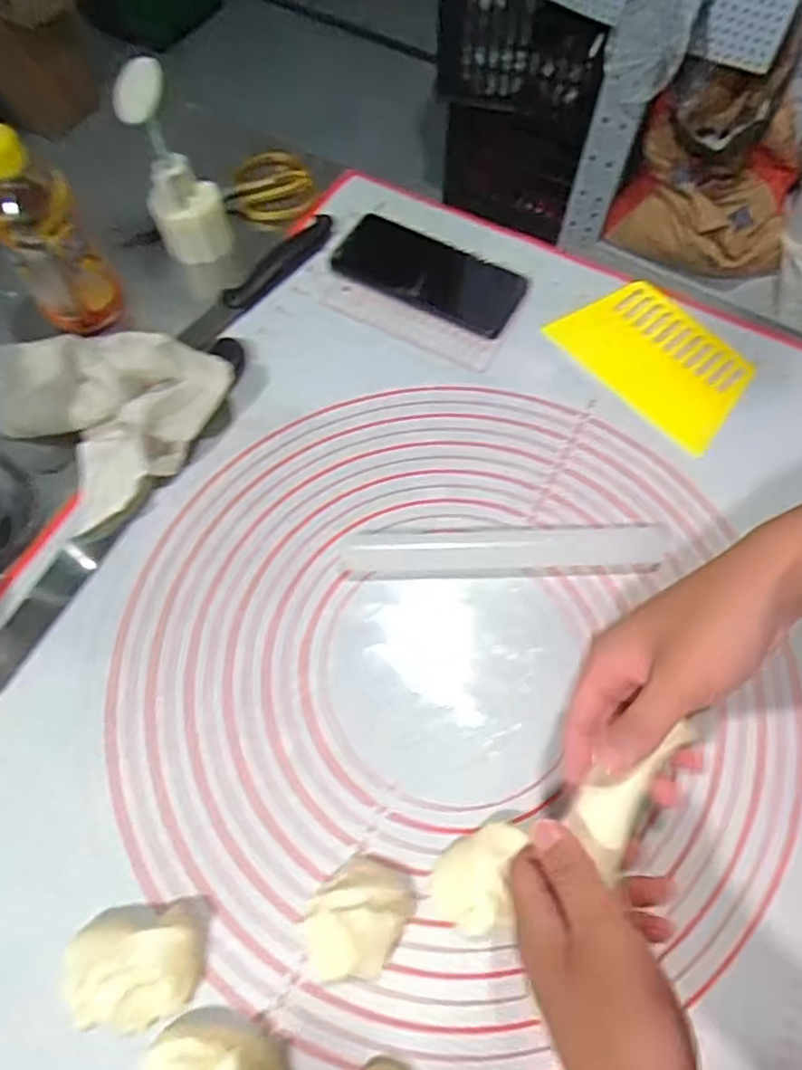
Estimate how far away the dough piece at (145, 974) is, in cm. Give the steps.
Opposite edges: (63, 966), (205, 966)
Actual size across the line of sight ~ 7.7 cm
Size in pixels = 205 - 63 = 142 px
Focal length ~ 690 px
Distance = focal length * actual size / size in pixels = 690 * 7.7 / 142 = 37.4 cm
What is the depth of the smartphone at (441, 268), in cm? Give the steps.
Opposite edges: (345, 236), (516, 310)
Actual size across the line of sight ~ 15.9 cm
Size in pixels = sqrt((516 - 345)**2 + (310 - 236)**2) = 186 px
Distance = focal length * actual size / size in pixels = 690 * 15.9 / 186 = 59.0 cm
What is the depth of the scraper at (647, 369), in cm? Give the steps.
Opposite edges: (549, 322), (707, 450)
Actual size across the line of sight ~ 16.5 cm
Size in pixels = sqrt((707 - 549)**2 + (450 - 322)**2) = 203 px
Distance = focal length * actual size / size in pixels = 690 * 16.5 / 203 = 56.1 cm
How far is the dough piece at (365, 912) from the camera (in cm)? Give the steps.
Opposite edges: (358, 855), (358, 981)
Actual size across the line of sight ~ 7.0 cm
Size in pixels = 981 - 855 = 126 px
Distance = focal length * actual size / size in pixels = 690 * 7.0 / 126 = 38.3 cm
